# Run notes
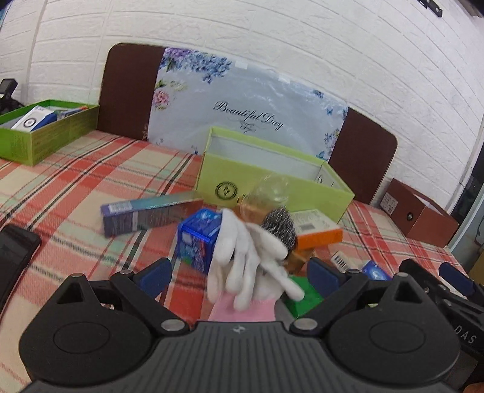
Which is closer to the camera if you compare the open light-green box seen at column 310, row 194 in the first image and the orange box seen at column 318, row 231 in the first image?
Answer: The orange box is closer to the camera.
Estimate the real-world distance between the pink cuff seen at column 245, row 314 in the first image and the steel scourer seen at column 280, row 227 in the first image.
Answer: They're about 112 mm apart.
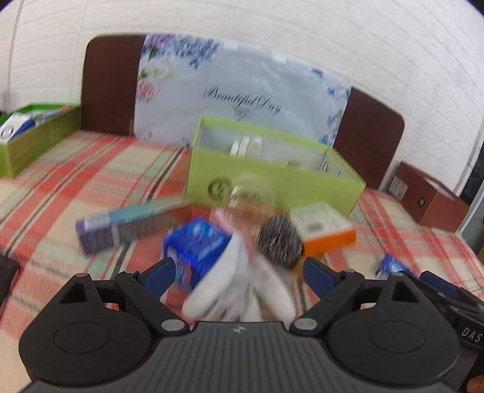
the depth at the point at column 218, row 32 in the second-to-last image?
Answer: I'd estimate 416 mm.
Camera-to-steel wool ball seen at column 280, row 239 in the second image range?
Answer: It's roughly 219 mm from the lens.
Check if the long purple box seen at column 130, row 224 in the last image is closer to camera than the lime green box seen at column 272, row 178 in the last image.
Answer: Yes.
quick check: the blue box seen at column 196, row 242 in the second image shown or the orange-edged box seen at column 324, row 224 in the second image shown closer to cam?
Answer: The blue box, it seems.
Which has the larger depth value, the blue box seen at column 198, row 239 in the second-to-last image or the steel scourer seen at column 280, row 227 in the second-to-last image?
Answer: The steel scourer, by depth.
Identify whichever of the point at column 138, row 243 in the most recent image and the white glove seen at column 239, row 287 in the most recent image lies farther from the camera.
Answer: My answer is the point at column 138, row 243 in the most recent image.
